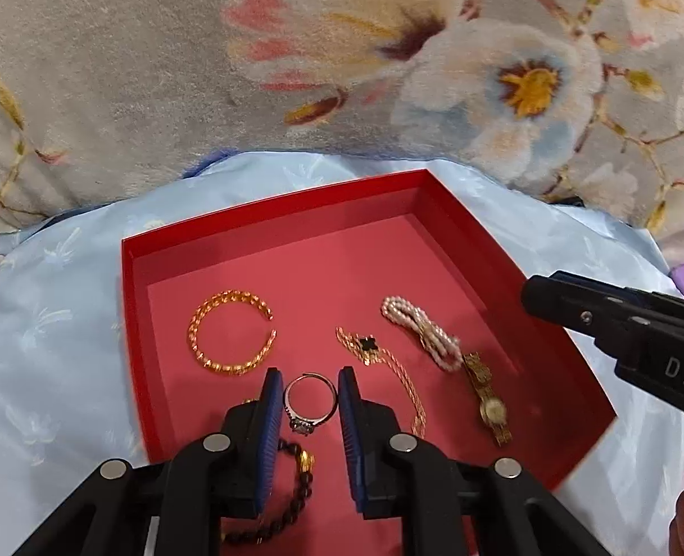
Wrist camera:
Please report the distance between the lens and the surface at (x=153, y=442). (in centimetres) Approximately 13.1 cm.
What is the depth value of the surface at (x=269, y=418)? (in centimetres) It's roughly 8.9 cm from the lens.
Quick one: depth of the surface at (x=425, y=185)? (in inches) Around 11.2 in.
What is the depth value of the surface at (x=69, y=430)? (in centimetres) Approximately 15.4 cm.
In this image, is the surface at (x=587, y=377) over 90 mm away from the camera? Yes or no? yes
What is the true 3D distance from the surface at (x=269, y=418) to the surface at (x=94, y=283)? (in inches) Estimated: 9.1 in.
